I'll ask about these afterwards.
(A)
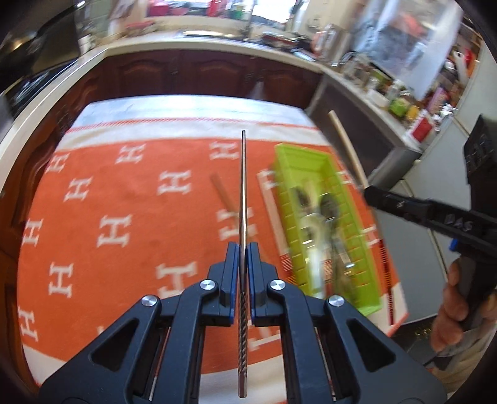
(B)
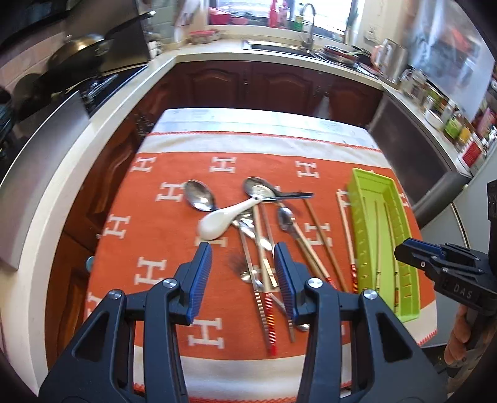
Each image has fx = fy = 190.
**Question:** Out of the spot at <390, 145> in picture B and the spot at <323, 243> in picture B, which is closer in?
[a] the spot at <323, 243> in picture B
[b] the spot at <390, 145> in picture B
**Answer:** [a]

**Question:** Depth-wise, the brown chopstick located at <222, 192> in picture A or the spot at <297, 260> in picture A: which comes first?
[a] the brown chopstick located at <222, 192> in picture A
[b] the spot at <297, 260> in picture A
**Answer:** [b]

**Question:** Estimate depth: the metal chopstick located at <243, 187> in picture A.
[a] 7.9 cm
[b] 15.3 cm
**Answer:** [b]

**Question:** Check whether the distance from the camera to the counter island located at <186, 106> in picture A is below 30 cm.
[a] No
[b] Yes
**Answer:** [a]

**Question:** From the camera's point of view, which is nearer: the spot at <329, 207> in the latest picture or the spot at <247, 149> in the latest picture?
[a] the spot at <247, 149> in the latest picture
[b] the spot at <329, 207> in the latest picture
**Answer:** [b]

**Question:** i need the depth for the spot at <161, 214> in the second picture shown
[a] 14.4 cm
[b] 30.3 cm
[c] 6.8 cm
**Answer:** [b]

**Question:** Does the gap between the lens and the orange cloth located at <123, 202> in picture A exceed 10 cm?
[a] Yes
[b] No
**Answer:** [a]

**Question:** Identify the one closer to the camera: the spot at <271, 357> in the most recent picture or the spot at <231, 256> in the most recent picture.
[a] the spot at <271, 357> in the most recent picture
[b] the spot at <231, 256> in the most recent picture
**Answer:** [a]

